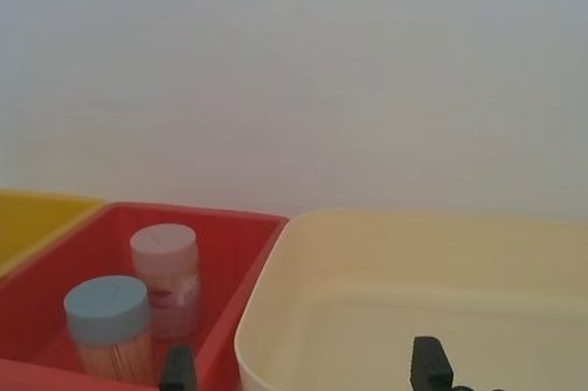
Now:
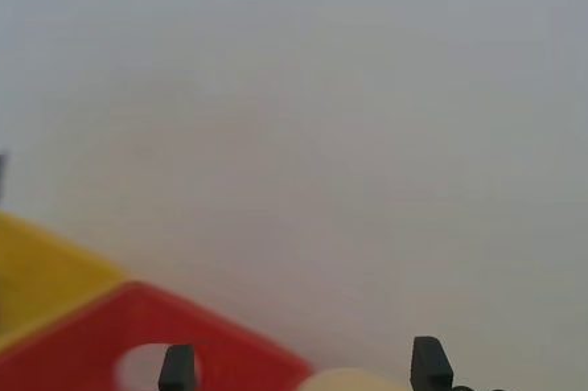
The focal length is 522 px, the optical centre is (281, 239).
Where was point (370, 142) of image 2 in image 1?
[348, 2]
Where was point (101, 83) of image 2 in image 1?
[102, 29]
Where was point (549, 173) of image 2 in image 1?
out of view
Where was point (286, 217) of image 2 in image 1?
[293, 94]
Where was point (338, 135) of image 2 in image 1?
[320, 5]
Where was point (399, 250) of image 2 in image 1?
[395, 89]
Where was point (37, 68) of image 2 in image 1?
[40, 33]
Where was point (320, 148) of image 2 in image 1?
[308, 22]
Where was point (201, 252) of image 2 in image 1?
[228, 153]
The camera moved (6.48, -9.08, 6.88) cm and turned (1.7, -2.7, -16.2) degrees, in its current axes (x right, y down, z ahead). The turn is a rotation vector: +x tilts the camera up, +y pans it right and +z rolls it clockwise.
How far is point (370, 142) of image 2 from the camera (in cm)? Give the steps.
In image 1: (348, 2)
Lens distortion: small
Corrected for the turn = (348, 2) rotated by (-1.7, 2.7, 16.2) degrees = (433, 49)
Shift in y = 49 - 142 = -93 px
Pixels from centre = 49 - 239 = -190 px
Depth = (focal length × move down - pixels from centre × move ahead) / shift = (522 × (-9.08) - (-190) × 6.88) / (-93) = (-4739.76 - (-1307.2)) / (-93) = -3432.56 / (-93) = 36.9 cm
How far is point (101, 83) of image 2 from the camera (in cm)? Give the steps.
In image 1: (102, 29)
Lens distortion: small
Corrected for the turn = (102, 29) rotated by (-1.7, 2.7, 16.2) degrees = (192, 12)
Shift in x = 192 - 101 = 91 px
Pixels from centre = 192 - 281 = -89 px
Depth = (focal length × move right - pixels from centre × move ahead) / shift = (522 × 6.48 - (-89) × 6.88) / 91 = (3382.56 - (-612.32)) / 91 = 3994.88 / 91 = 43.9 cm
